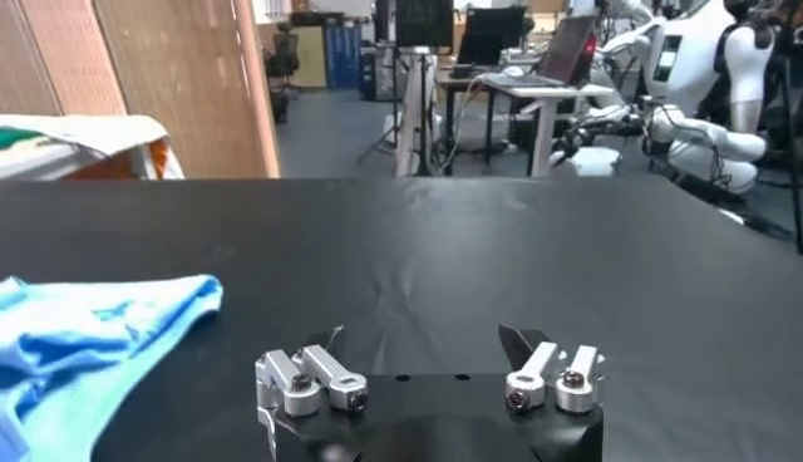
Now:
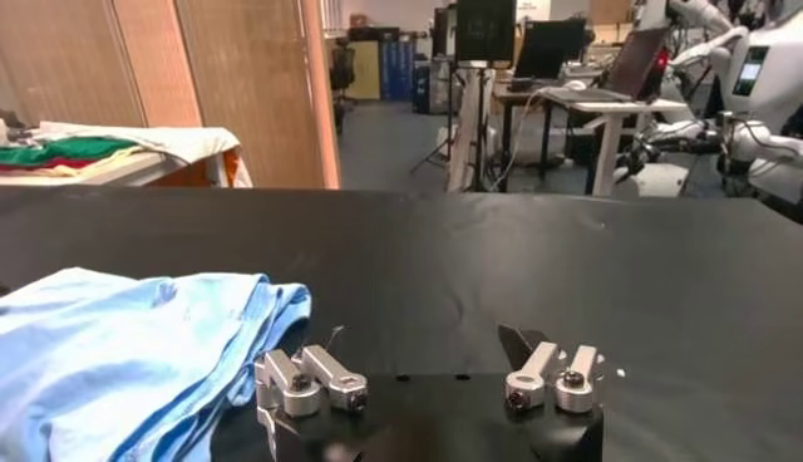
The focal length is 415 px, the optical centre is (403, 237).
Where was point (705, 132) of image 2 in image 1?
[629, 115]
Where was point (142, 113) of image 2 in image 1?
[55, 99]
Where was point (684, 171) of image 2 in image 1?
[615, 153]
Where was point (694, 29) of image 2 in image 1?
[623, 19]
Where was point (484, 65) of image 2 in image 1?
[426, 51]
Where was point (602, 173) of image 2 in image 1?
[539, 157]
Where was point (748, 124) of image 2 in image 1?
[665, 108]
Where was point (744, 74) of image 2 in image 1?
[662, 61]
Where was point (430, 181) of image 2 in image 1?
[377, 168]
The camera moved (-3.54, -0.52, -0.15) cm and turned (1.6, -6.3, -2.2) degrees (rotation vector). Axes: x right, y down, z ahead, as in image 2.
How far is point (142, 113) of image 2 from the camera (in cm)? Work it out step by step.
Same point in image 1: (55, 99)
Lens distortion: small
Corrected for the turn = (55, 99) rotated by (-1.6, 6.3, 2.2) degrees = (134, 111)
Disparity in x = 134 - 142 = -8 px, too small to triangulate
Depth by eye: about 211.5 cm
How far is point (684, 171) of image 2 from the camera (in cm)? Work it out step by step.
Same point in image 1: (615, 153)
Lens distortion: small
Corrected for the turn = (615, 153) rotated by (-1.6, 6.3, 2.2) degrees = (678, 169)
Disparity in x = 678 - 684 = -6 px, too small to triangulate
Depth by eye: about 250.0 cm
